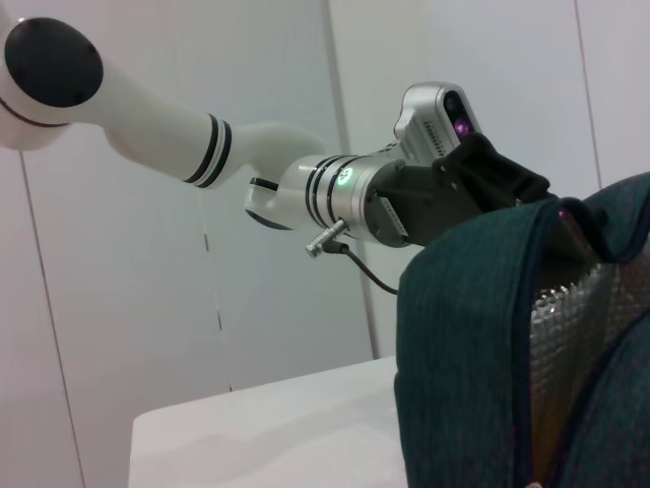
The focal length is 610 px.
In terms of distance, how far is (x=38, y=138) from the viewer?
44.8 cm

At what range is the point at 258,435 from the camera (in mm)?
600

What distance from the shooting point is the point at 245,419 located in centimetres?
65.0

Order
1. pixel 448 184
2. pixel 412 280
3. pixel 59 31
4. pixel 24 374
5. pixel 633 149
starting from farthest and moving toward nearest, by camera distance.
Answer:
1. pixel 24 374
2. pixel 633 149
3. pixel 59 31
4. pixel 448 184
5. pixel 412 280

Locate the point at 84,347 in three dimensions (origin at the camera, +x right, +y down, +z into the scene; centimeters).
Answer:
(-53.5, 21.9, 134.3)

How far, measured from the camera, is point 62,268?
132.6 cm

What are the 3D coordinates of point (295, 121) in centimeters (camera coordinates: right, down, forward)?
(-8.2, -27.7, 136.8)

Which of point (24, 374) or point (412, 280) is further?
point (24, 374)

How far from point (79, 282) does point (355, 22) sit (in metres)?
0.79

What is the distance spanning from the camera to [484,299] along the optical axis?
181 millimetres

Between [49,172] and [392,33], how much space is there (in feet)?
2.52

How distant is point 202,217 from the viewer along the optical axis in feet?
4.45

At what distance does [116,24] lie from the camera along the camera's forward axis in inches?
51.14

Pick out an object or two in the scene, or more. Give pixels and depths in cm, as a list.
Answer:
- white wall (255, 102): 135.4 cm

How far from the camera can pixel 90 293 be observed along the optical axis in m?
1.34

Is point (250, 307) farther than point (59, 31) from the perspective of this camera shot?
Yes

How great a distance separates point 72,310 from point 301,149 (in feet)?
3.24

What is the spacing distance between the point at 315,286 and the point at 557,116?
755mm
